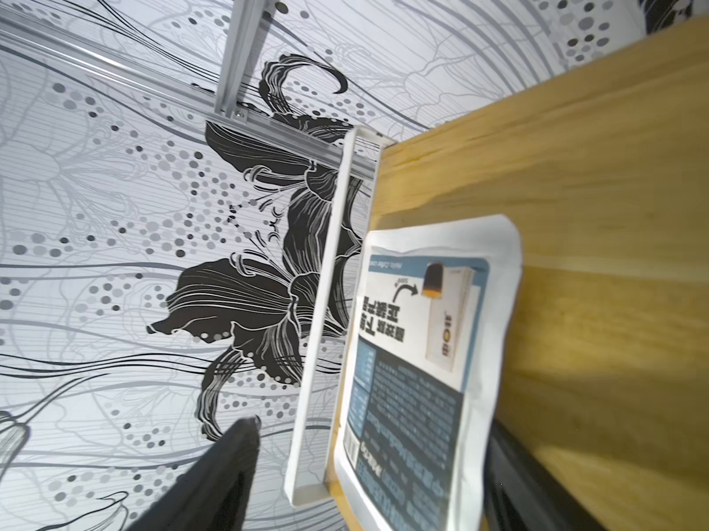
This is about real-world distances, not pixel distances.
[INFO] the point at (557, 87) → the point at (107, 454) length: 728 mm.
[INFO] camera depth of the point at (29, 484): 469 mm.
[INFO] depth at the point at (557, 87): 94 mm.
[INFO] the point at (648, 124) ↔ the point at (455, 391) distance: 86 mm.
